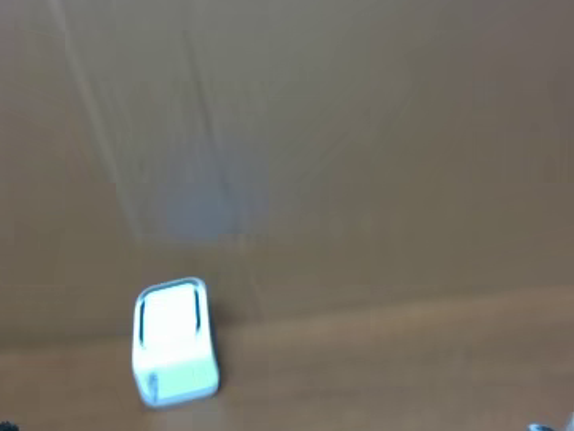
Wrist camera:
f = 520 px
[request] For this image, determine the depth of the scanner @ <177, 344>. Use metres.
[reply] 0.571
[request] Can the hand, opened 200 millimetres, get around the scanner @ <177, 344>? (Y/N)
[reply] Y
